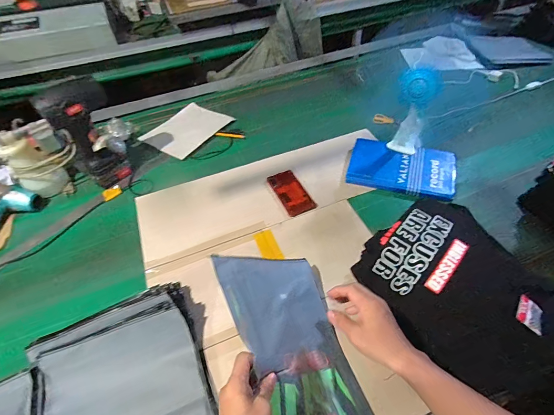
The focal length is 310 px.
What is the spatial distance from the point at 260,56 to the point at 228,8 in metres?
0.282

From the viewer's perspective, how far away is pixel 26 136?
0.861m

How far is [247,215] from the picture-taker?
32.67 inches

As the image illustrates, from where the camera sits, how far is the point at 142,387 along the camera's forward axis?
0.565 meters

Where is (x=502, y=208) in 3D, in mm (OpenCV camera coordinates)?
(574, 2, 782)

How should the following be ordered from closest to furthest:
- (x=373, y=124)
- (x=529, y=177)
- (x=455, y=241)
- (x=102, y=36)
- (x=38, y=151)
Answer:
(x=455, y=241) < (x=529, y=177) < (x=38, y=151) < (x=373, y=124) < (x=102, y=36)

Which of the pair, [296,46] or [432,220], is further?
[296,46]

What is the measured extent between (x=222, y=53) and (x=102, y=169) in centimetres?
118.9

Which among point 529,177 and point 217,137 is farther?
point 217,137

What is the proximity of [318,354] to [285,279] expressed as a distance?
14.3cm

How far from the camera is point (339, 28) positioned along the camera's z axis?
1898 millimetres

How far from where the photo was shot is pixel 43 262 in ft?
2.673

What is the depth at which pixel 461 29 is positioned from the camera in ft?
4.752

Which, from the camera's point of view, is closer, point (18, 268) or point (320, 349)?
point (320, 349)

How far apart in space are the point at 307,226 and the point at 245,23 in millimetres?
1424

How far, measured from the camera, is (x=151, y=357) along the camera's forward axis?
0.587 m

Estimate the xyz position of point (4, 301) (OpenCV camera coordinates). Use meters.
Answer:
(-0.647, 0.224, 0.750)

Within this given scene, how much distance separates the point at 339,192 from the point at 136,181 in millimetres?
606

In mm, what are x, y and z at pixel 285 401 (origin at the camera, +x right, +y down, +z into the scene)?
(12, 271, 431)

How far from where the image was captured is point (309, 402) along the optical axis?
463 millimetres

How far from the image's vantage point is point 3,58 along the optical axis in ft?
5.226

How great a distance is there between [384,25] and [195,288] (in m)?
1.881

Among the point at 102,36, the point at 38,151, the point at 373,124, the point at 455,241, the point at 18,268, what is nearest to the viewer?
the point at 455,241
